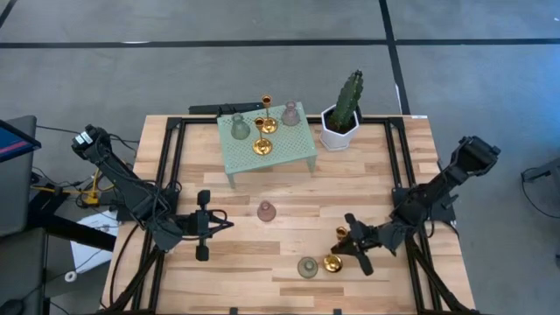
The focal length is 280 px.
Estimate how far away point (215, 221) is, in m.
0.742
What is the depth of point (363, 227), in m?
0.797
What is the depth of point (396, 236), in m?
0.721
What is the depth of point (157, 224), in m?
0.621
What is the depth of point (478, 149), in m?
0.688
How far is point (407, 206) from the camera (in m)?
0.783
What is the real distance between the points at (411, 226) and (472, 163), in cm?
22.8
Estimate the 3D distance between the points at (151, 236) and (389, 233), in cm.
58.2
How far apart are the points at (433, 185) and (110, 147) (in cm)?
89.9
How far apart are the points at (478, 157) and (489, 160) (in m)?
0.024
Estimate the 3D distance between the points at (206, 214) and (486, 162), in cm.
71.7
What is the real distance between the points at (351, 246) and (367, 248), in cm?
4.7
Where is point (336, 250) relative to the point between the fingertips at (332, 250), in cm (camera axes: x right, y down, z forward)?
1.1, -0.5, -1.4
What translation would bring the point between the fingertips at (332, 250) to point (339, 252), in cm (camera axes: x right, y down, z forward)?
1.9, 0.2, -1.0
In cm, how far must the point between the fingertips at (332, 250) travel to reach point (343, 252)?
3.5
